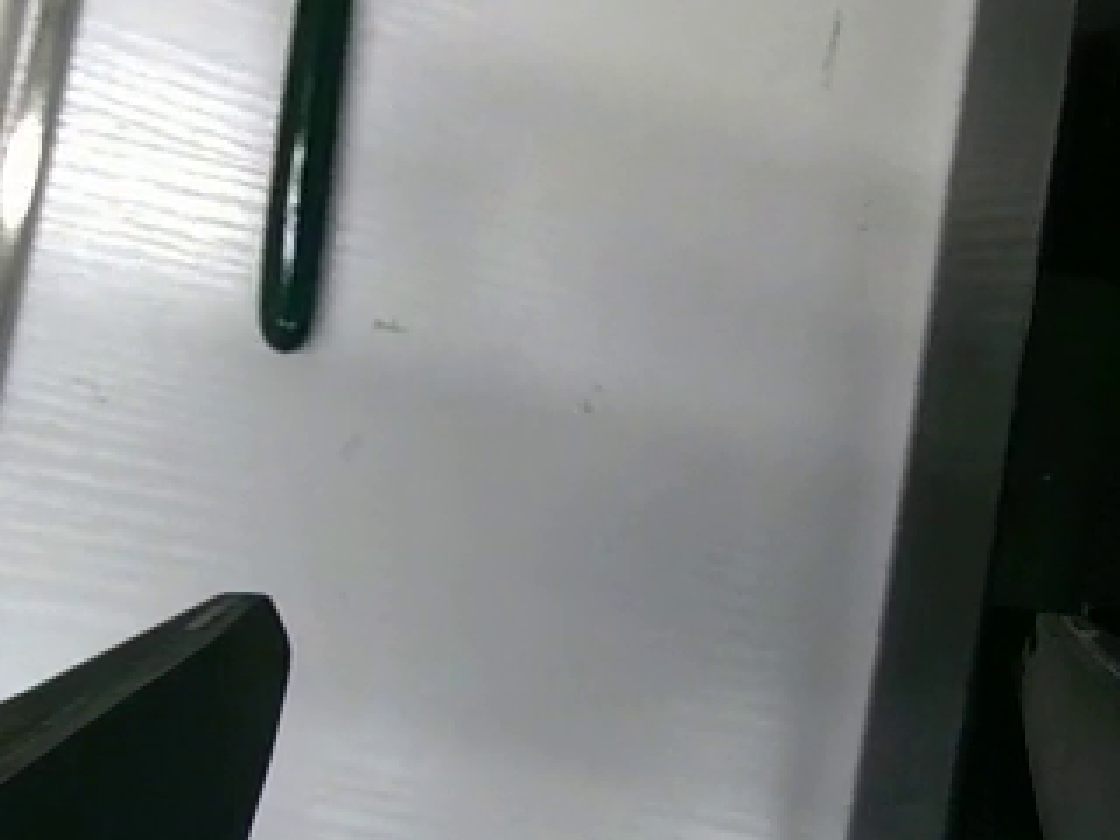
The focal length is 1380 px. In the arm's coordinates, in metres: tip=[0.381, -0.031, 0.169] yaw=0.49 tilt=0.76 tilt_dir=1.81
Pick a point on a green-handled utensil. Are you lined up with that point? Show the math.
Green-handled utensil: at (299, 208)
Where the gripper would land if lowered vertically: (512, 451)
Gap right in the image ~ -0.043 m
Gap up in the image ~ 0.051 m
Image right, in the arm's axes = (cos(yaw), sin(yaw)) = (cos(0.49), sin(0.49)) = (0.882, 0.471)
Image up, in the arm's axes = (-sin(yaw), cos(yaw)) = (-0.471, 0.882)
Move = gap right * image right + gap up * image up = -0.043 * (0.882, 0.471) + 0.051 * (-0.471, 0.882) = (-0.062, 0.025) m
Goal = tip + move = (0.381, -0.031) + (-0.062, 0.025) = (0.319, -0.006) m
Length of the move = sqrt((-0.062)**2 + 0.025**2) = 0.067 m
Lined up (within 0.02 m)? 0.067 >= 0.02, so no
